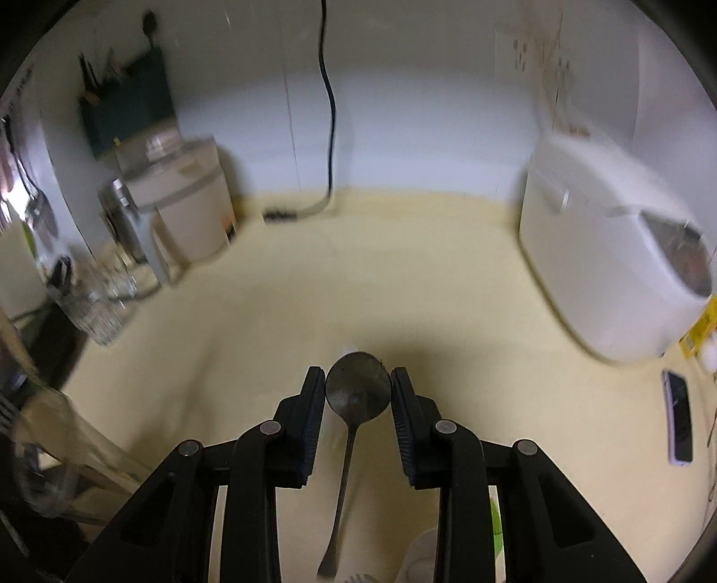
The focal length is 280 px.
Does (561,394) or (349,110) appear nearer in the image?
(561,394)

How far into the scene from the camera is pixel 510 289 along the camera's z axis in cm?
34.8

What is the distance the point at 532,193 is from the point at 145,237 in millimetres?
574

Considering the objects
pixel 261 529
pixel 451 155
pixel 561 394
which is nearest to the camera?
pixel 261 529

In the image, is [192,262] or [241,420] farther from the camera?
[192,262]

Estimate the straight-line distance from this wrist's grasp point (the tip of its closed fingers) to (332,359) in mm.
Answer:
161

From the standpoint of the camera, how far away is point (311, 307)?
33.8 centimetres

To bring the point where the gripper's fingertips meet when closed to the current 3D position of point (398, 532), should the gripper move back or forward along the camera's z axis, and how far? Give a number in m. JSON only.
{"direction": "forward", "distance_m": 0.036}

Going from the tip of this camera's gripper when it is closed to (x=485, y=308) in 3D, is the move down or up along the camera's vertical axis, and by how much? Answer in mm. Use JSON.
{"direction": "up", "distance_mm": 35}

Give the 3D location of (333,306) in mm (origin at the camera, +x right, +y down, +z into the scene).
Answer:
(-30, -1, 338)

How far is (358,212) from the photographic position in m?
0.484

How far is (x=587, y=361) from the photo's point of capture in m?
0.257

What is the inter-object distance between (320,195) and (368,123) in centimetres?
16.1

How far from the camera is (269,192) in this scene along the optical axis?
478 mm

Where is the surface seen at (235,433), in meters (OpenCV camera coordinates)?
(-0.117, 0.121, 0.227)

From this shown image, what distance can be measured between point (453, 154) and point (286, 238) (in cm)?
31.7

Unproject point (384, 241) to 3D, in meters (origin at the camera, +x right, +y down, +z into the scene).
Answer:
(0.042, -0.105, 0.430)

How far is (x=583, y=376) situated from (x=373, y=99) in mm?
485

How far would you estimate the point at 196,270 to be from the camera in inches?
15.96

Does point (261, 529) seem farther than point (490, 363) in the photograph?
No

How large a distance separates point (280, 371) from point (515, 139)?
1.627ft

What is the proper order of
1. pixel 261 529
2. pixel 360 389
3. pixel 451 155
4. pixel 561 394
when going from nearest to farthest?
pixel 261 529 → pixel 360 389 → pixel 561 394 → pixel 451 155

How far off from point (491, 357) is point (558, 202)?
0.203 meters

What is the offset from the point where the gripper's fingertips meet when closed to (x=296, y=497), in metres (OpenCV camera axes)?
(-0.052, 0.123, 0.059)

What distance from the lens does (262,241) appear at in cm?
44.8

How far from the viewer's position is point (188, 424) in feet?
0.754

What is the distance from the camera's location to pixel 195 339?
0.308 m
